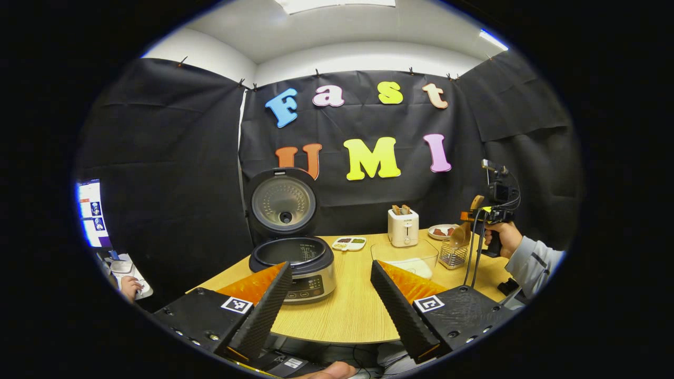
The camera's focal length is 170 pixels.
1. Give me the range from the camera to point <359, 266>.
Roughly 54.5cm
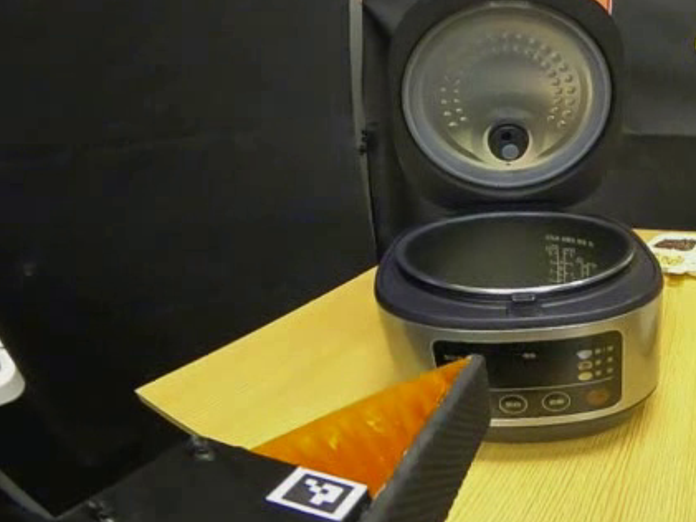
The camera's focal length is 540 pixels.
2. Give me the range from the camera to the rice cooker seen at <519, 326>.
Roughly 32.1cm
